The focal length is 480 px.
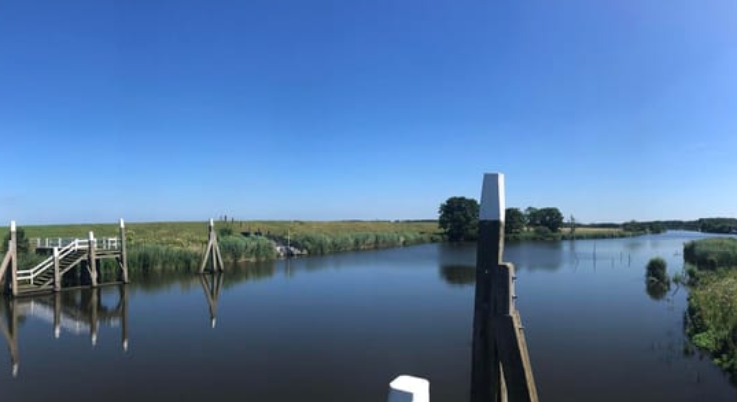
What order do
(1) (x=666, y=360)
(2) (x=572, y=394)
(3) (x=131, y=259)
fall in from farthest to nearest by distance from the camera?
(3) (x=131, y=259) → (1) (x=666, y=360) → (2) (x=572, y=394)

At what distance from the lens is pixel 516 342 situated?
9.74 ft

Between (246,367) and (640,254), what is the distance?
4598 cm

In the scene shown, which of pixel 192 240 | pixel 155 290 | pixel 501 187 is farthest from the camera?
pixel 192 240

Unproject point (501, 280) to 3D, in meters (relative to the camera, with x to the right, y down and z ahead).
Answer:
(0.87, 0.52, 3.08)

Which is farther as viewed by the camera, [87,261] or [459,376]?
[87,261]

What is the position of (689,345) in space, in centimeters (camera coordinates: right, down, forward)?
(807, 363, 1181)

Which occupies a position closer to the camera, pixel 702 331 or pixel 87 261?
pixel 702 331

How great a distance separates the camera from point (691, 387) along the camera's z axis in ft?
29.5

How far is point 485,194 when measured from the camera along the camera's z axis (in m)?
3.12

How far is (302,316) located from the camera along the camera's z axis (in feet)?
51.5

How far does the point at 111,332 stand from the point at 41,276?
33.8ft

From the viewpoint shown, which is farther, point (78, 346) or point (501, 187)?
point (78, 346)

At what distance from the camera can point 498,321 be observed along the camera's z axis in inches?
121

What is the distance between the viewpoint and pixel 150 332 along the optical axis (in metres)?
13.5

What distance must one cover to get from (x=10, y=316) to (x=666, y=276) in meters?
27.5

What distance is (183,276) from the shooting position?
82.8 feet

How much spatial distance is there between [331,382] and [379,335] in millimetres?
3812

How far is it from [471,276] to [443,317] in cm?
1170

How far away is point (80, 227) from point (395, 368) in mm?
78728

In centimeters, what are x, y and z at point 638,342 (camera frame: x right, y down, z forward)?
(711, 372, 1238)

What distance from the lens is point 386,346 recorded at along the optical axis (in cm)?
1199

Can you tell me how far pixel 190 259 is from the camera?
2748cm
